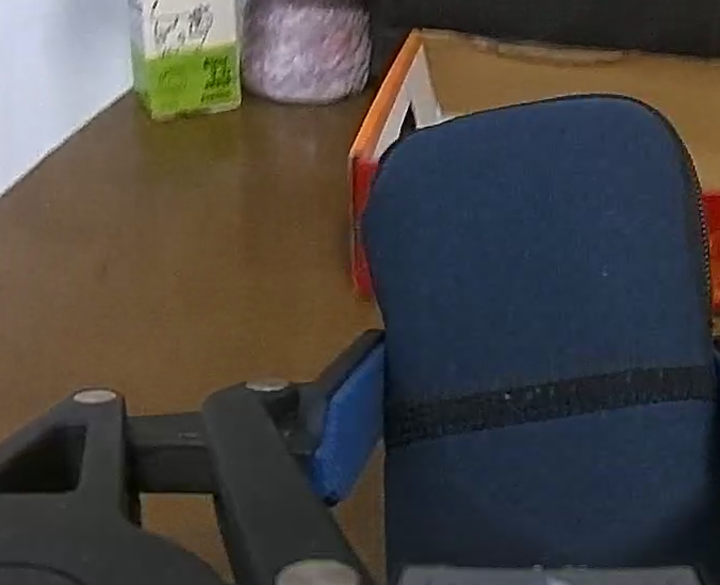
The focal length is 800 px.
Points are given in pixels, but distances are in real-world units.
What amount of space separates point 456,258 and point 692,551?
6.7 cm

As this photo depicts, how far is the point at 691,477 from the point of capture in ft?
0.397

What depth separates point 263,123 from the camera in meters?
0.571

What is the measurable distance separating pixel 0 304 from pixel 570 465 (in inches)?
12.75

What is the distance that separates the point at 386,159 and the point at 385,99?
24.5 cm

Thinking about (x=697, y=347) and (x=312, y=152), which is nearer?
(x=697, y=347)

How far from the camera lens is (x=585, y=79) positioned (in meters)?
0.517

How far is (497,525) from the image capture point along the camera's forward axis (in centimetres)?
12.9

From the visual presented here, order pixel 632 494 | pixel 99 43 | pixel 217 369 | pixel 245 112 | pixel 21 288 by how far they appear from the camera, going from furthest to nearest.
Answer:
pixel 99 43 > pixel 245 112 > pixel 21 288 > pixel 217 369 > pixel 632 494

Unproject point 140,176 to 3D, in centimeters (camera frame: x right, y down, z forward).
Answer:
(-14.2, -6.8, 49.3)

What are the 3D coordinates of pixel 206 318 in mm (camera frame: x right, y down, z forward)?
(-72, 13, 365)

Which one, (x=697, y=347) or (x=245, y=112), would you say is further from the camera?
(x=245, y=112)

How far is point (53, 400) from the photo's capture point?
0.315 m

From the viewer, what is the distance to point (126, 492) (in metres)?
0.086

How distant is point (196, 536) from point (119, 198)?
262 millimetres

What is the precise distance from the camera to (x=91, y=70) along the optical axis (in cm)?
75.0

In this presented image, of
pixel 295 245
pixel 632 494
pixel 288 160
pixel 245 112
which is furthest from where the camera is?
pixel 245 112

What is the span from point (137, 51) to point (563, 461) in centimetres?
52.6

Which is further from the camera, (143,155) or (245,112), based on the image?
(245,112)

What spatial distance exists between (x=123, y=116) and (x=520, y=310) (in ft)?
1.651

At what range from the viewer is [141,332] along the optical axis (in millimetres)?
354

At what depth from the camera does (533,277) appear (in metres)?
0.140

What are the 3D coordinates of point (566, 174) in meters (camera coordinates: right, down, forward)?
(0.039, -0.022, 0.147)
